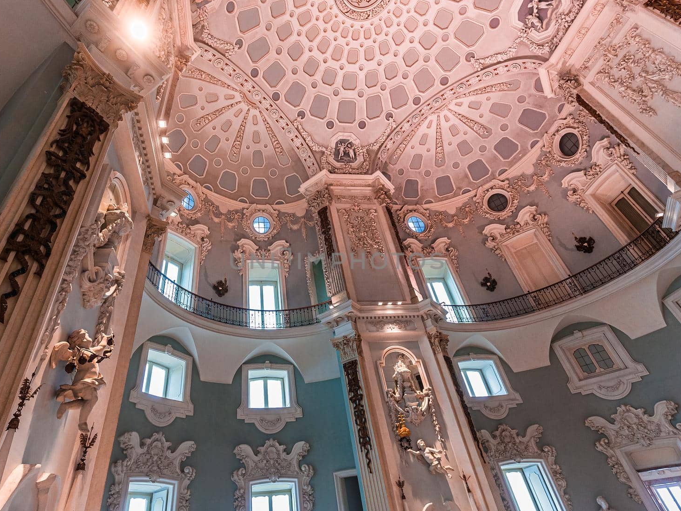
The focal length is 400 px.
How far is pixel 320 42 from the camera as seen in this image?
14.5 metres

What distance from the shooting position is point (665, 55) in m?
9.24

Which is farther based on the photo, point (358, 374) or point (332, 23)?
point (332, 23)

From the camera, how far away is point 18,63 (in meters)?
4.92

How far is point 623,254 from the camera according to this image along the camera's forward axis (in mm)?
12677

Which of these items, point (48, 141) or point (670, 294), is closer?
point (48, 141)

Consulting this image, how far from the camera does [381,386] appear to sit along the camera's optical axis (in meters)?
9.73

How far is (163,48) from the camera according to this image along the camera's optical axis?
7.62 metres

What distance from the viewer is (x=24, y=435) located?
348cm

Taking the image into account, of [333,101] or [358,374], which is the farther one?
[333,101]

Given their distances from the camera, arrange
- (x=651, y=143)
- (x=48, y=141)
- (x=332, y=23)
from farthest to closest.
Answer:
1. (x=332, y=23)
2. (x=651, y=143)
3. (x=48, y=141)

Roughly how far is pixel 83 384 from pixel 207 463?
685cm

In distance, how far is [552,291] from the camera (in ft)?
45.2

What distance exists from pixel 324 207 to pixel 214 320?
17.0 feet

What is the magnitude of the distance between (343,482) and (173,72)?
35.5ft

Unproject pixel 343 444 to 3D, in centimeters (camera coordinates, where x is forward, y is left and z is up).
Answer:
(1093, -6, -519)

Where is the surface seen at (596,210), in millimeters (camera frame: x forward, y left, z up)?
(13828, -8774, 1520)

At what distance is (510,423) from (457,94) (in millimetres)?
11549

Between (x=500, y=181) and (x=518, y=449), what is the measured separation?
9954 millimetres

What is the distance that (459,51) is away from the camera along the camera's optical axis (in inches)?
571

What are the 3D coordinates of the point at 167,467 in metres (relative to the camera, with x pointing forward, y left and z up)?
(9.15, 4.00, -4.90)

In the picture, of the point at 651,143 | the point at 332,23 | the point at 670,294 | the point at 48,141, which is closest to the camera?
the point at 48,141

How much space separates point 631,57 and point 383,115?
7987 mm
